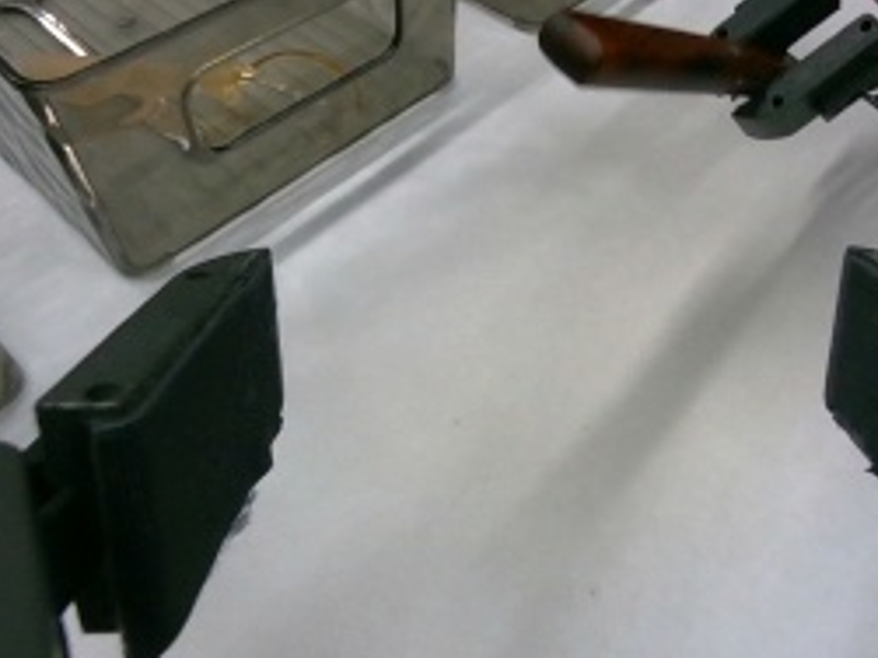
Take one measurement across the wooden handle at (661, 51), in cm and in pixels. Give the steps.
Actual span ≈ 1.4 cm
Endpoints: (655, 90), (666, 28)
Span in pixels = √((666 - 655)² + (90 - 28)²) = 63 px
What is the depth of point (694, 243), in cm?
25.8
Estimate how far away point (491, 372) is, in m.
0.222
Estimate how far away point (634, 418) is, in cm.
21.4
